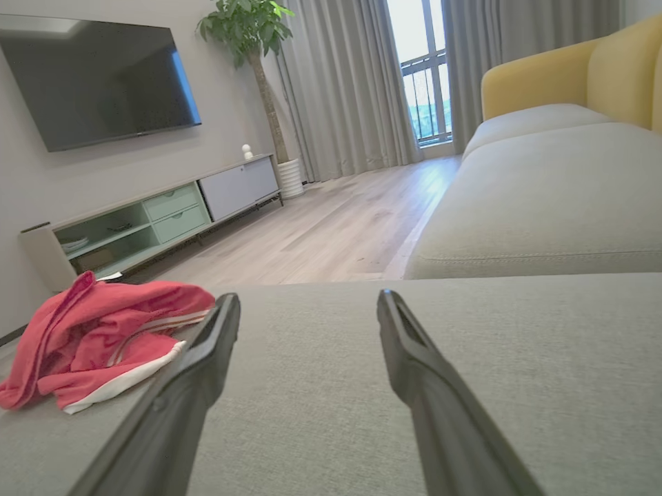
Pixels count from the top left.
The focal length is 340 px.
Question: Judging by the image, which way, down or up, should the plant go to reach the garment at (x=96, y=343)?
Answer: Down

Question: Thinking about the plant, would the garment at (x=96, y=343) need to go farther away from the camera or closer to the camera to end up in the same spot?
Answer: Farther

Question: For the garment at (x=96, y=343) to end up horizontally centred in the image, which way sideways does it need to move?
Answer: Right

